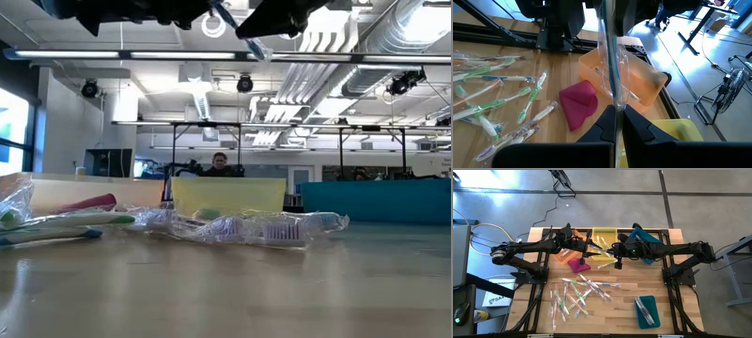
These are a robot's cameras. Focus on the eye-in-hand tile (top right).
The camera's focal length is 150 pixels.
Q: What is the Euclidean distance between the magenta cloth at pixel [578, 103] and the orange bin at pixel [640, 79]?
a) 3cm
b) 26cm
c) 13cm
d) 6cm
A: b
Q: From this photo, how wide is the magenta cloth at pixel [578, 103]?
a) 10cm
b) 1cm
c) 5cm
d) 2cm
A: a
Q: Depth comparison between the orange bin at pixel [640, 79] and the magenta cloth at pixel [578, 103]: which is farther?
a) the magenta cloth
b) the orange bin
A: b
